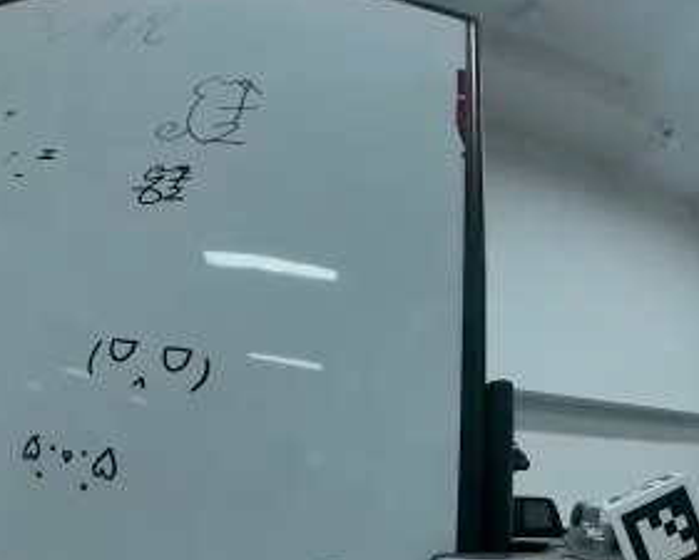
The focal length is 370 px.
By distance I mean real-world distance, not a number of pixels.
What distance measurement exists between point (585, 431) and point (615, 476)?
292 millimetres

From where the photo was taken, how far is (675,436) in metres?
1.444

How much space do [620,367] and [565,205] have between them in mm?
1005

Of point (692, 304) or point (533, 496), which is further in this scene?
point (692, 304)

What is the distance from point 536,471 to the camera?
136.6 cm

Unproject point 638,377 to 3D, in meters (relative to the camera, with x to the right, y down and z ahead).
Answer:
(1.497, 0.435, 1.549)

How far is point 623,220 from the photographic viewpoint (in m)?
2.035

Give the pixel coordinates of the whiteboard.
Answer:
(128,327)

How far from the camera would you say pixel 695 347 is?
1.661 m

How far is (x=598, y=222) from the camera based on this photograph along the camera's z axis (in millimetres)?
1994

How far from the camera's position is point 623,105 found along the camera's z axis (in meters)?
1.900

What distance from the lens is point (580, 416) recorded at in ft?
4.885

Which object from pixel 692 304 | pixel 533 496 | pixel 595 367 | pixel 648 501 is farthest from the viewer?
pixel 692 304

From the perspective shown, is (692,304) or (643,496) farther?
(692,304)

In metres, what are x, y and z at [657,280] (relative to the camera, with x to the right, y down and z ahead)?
(1.847, -0.109, 1.852)

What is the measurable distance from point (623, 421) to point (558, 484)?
52.5 centimetres

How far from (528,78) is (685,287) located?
1615 millimetres

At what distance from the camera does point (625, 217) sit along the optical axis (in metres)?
2.050
